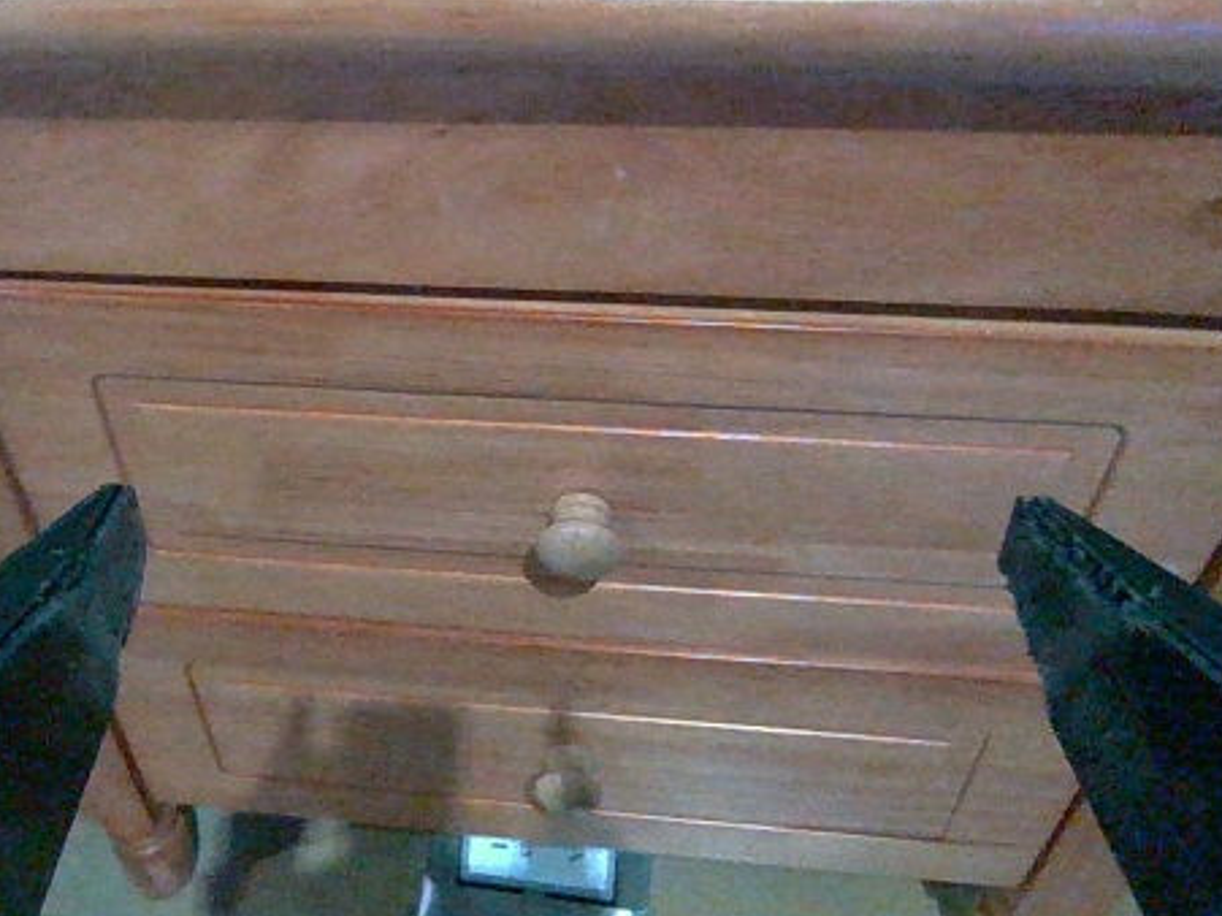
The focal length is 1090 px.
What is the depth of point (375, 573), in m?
0.375
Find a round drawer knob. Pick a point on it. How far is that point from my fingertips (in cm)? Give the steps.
Where the fingertips would meet: pixel (568, 533), depth ≈ 10.2 cm
Round drawer knob: pixel (578, 548), depth ≈ 33.7 cm
Ahead = object depth - fingertip depth = 33.7 - 10.2 = 23.5 cm
Right of the fingertips ≈ 2.4 cm
Down from the fingertips ≈ 5.4 cm
Total distance = sqrt(ahead^2 + right^2 + down^2) = sqrt(23.5^2 + 2.4^2 + 5.4^2) = 24.2 cm
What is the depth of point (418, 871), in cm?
57.3
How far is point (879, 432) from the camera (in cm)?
30.8
